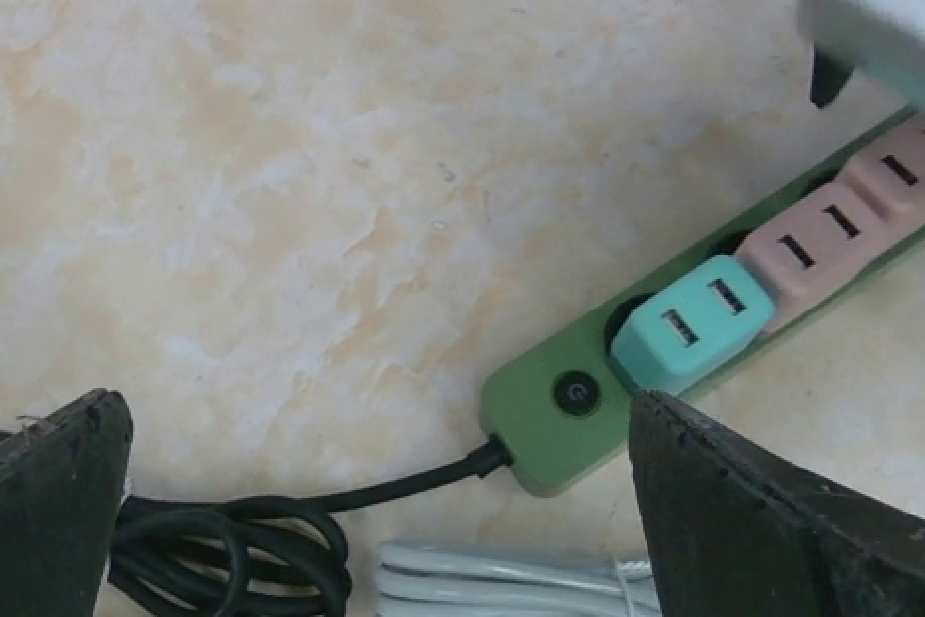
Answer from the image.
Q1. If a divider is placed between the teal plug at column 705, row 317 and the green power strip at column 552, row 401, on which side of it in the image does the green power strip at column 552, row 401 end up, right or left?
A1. left

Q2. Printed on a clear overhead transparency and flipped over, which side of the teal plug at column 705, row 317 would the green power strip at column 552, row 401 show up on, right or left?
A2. right

